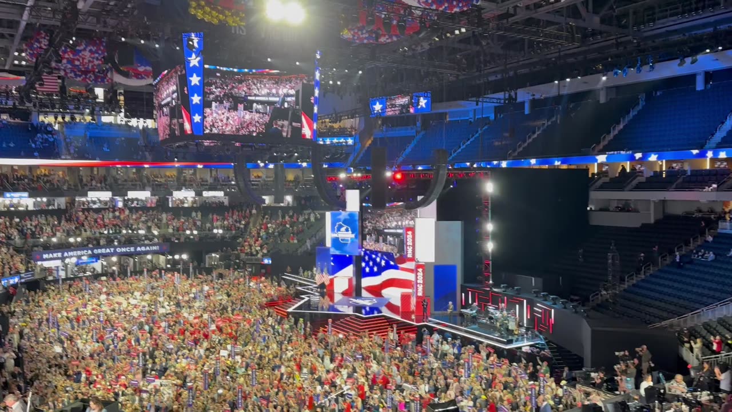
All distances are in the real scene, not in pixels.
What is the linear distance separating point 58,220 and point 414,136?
20983mm

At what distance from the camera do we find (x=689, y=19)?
68.3 feet

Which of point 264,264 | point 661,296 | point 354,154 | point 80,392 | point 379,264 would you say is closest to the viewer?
point 80,392

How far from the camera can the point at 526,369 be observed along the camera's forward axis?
52.7 feet

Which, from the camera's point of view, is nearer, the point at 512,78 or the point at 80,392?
the point at 80,392

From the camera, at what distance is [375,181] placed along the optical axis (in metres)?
19.9

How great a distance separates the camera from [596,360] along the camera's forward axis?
16.5 meters

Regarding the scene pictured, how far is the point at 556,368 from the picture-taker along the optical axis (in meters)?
17.5

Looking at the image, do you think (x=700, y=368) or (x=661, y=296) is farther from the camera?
(x=661, y=296)

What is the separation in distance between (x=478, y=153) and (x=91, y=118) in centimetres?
2026

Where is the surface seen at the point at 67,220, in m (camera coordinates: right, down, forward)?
(-16.35, 0.80, 33.25)

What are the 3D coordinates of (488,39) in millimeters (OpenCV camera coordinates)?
(4248, -5754, 21000)

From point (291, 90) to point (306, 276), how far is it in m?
13.5

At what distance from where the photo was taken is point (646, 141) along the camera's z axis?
79.3ft

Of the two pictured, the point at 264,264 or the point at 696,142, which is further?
the point at 264,264

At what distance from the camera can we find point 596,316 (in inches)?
700

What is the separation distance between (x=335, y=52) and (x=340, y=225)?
7.78 m

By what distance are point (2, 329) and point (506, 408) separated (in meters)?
14.7

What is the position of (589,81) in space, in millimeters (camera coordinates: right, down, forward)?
(10238, -5702, 27797)

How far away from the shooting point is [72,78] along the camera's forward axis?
22594 millimetres

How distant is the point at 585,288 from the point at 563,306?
2.96m

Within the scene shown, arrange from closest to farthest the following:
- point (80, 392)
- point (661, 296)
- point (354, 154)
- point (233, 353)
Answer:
point (80, 392), point (233, 353), point (661, 296), point (354, 154)

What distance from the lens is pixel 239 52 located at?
1855cm
